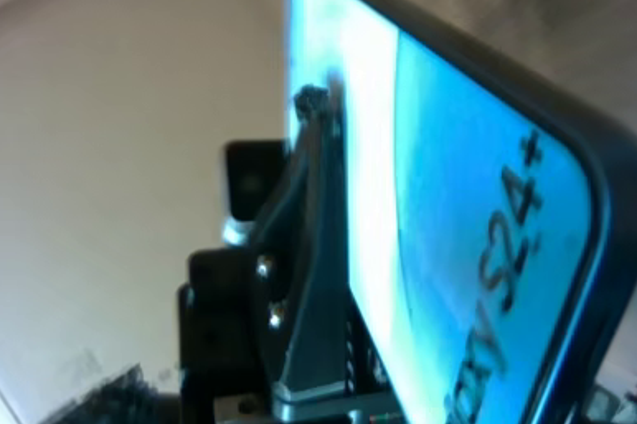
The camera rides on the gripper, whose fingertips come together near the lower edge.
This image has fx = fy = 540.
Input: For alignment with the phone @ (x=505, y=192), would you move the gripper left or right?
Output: right
